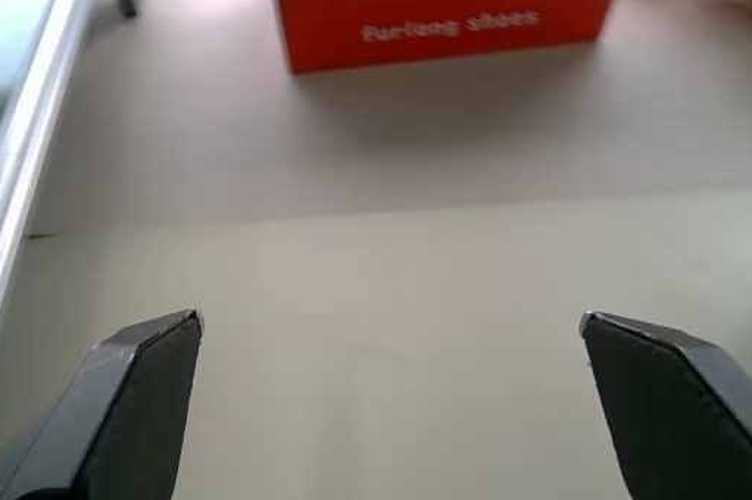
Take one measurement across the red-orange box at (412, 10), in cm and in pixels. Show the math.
Physical span ≈ 19.2 cm
Opposite edges: (280, 10), (605, 10)
Apparent span = 605 - 280 = 325 px
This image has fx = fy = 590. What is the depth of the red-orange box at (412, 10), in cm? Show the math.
Depth = focal length · physical span / apparent span = 590 · 19.2 / 325 = 34.9 cm
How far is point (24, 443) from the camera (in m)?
0.064
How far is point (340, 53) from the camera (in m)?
0.356
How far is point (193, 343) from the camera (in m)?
0.101
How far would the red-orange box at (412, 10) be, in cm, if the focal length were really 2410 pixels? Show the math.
Depth = focal length · physical span / apparent span = 2410 · 19.2 / 325 = 142.4 cm
